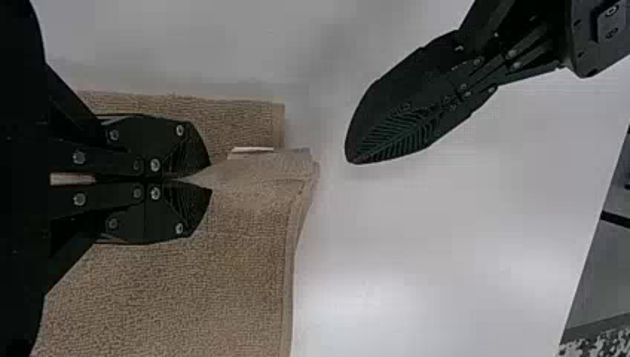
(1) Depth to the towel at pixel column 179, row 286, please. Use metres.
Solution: roughly 0.243 metres
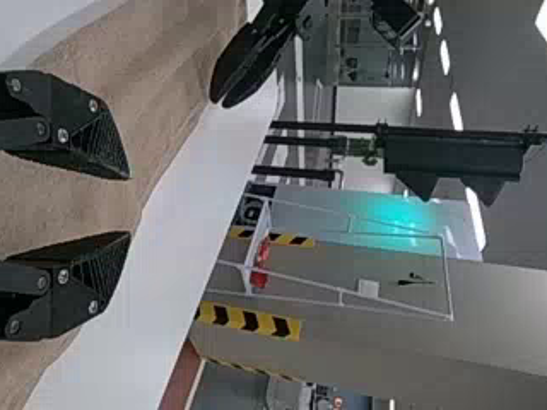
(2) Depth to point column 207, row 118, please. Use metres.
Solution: roughly 0.532 metres
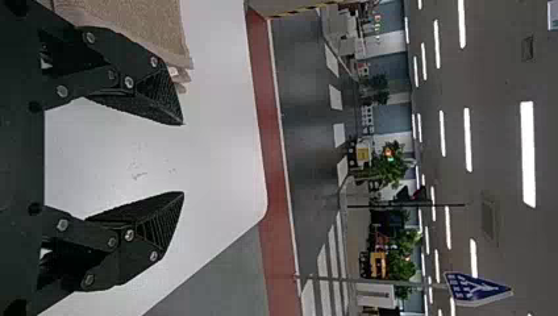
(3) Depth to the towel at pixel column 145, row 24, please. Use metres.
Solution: roughly 0.298 metres
